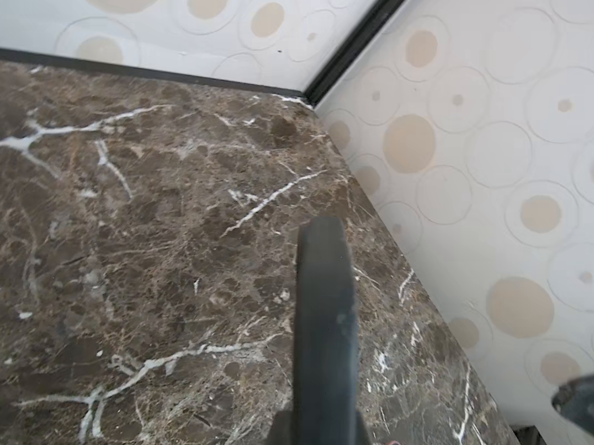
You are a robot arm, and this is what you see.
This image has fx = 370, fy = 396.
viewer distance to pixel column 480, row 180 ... 62.8 centimetres
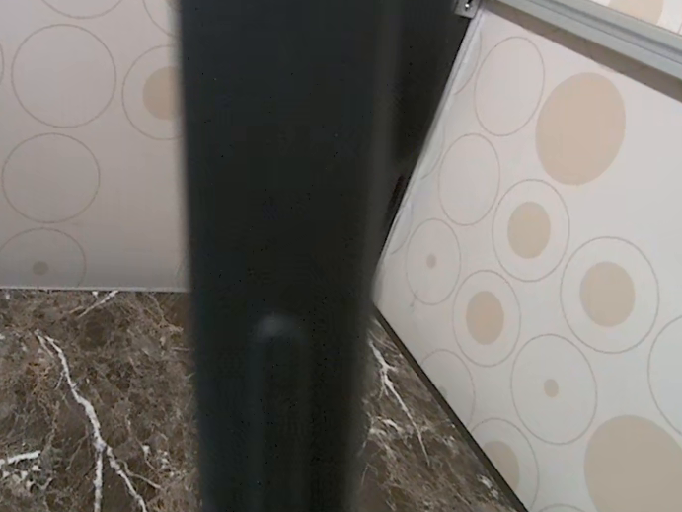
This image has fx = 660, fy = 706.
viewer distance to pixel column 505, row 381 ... 76.6 centimetres
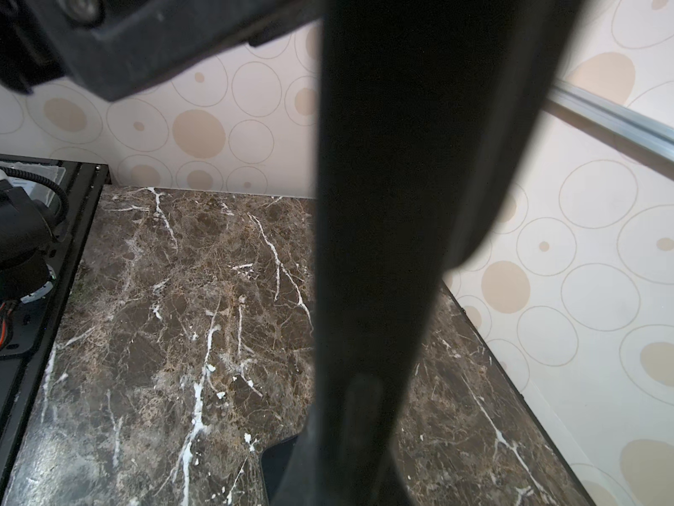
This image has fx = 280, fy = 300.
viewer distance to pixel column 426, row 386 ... 48.8 centimetres
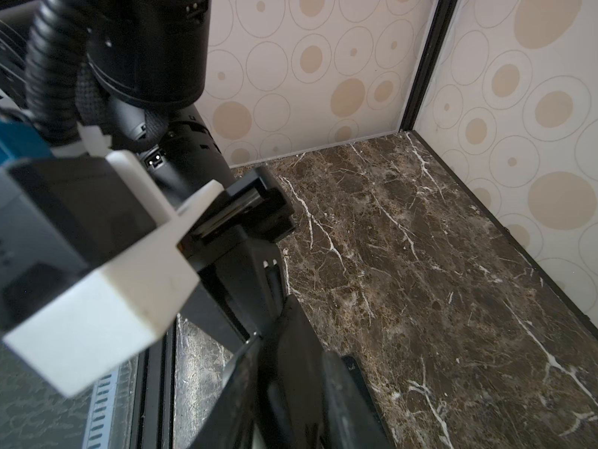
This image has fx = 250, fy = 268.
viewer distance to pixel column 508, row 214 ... 59.3 centimetres
